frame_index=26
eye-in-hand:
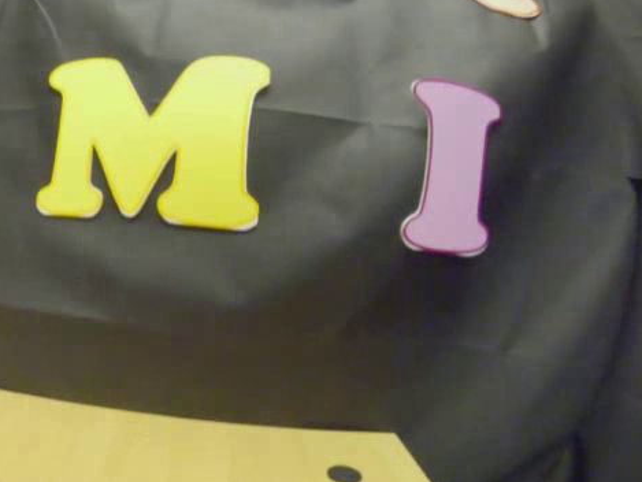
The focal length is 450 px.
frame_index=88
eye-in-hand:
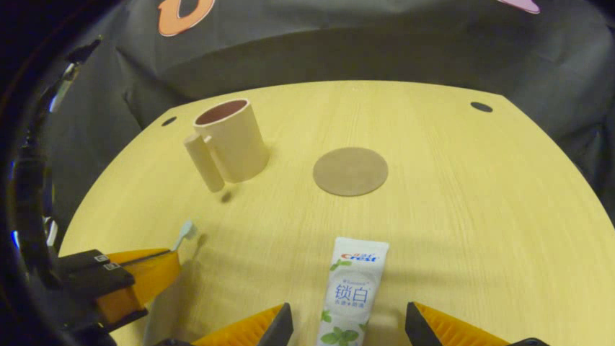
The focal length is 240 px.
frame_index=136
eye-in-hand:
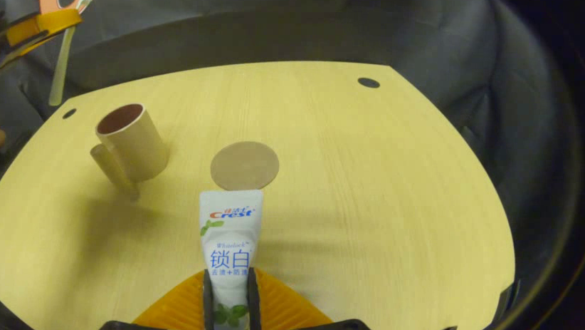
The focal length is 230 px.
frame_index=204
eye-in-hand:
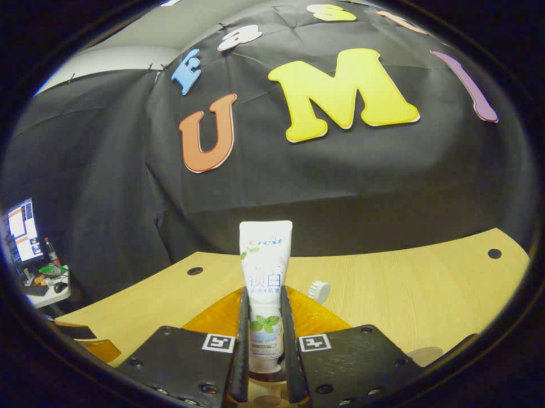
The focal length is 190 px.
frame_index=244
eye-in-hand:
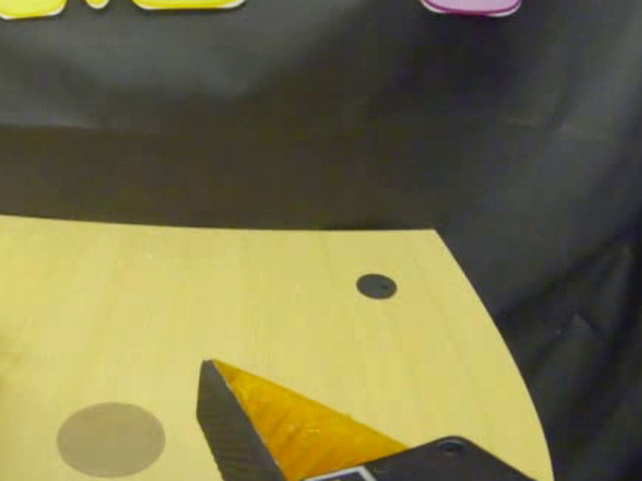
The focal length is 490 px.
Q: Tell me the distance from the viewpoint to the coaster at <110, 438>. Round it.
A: 0.36 m
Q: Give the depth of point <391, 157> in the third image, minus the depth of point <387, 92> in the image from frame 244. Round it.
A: -0.26 m
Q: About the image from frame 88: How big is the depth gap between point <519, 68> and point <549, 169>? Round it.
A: 0.14 m
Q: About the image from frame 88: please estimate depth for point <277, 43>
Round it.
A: 0.54 m
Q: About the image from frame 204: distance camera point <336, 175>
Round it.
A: 0.41 m
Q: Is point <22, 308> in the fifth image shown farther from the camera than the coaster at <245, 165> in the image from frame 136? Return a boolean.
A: true
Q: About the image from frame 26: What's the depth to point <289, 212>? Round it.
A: 0.66 m
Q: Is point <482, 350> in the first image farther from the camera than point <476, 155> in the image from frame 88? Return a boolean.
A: true
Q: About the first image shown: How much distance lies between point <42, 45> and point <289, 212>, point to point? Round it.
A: 0.56 m
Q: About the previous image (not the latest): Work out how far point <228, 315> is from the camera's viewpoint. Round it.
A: 0.09 m
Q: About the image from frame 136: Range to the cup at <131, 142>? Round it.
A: 0.24 m
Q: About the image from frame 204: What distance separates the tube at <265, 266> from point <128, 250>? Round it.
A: 0.84 m
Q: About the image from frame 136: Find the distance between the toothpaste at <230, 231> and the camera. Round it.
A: 0.14 m
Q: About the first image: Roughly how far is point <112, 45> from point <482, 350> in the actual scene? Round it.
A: 0.85 m
